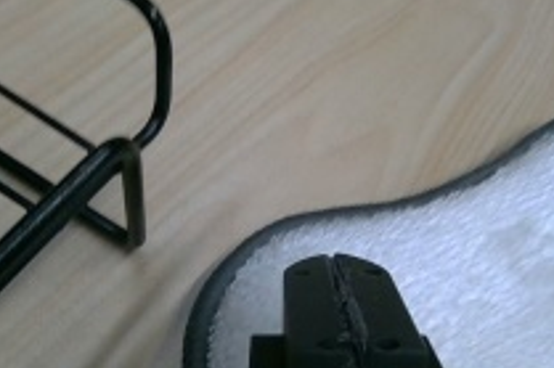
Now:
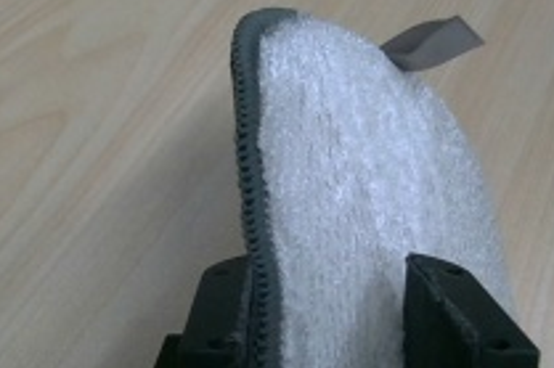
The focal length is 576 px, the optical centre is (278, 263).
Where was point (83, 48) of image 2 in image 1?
[327, 142]
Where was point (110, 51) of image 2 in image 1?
[355, 147]
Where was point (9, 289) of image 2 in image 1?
out of view
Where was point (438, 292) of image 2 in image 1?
on the gripper
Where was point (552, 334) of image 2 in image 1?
out of view
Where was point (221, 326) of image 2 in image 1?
on the gripper
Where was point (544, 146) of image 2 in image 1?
out of view
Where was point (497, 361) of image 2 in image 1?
on the gripper
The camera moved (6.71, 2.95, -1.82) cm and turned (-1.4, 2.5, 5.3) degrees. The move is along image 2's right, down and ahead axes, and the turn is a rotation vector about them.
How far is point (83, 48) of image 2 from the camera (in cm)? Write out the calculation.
Match in image 1: (327, 142)
Lens distortion: small
Corrected for the turn = (327, 142) rotated by (1.4, -2.5, -5.3) degrees = (290, 125)
Disparity in x = 290 - 83 = 207 px
Pixels from centre = 290 - 278 = 12 px
Depth = (focal length * move right - pixels from centre * move ahead) / disparity = (576 * 6.71 - 12 * (-1.82)) / 207 = (3864.96 - (-21.84)) / 207 = 3886.8 / 207 = 18.8 cm
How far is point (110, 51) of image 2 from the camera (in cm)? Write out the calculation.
Match in image 1: (355, 147)
Lens distortion: small
Corrected for the turn = (355, 147) rotated by (1.4, -2.5, -5.3) degrees = (318, 127)
Disparity in x = 318 - 110 = 208 px
Pixels from centre = 318 - 278 = 40 px
Depth = (focal length * move right - pixels from centre * move ahead) / disparity = (576 * 6.71 - 40 * (-1.82)) / 208 = (3864.96 - (-72.8)) / 208 = 3937.76 / 208 = 18.9 cm
